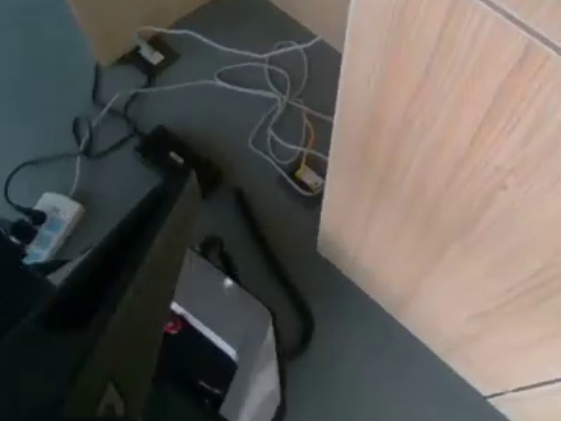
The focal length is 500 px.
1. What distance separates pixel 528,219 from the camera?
about 47.3 cm
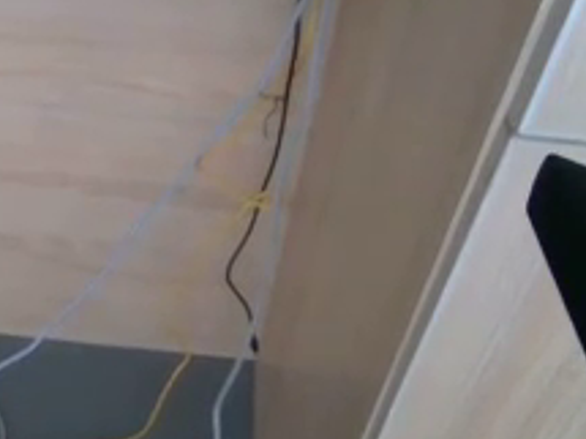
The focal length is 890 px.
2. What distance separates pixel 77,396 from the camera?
about 122.4 cm
